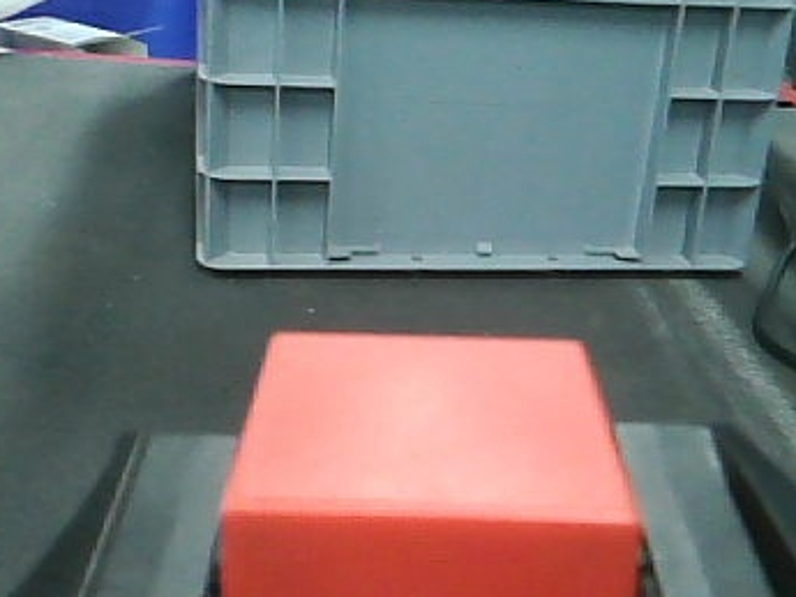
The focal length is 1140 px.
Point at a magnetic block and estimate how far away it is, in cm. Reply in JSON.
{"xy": [434, 522], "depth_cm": 9.0}
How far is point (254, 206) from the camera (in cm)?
77.4
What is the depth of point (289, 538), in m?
0.09
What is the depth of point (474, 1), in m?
0.75
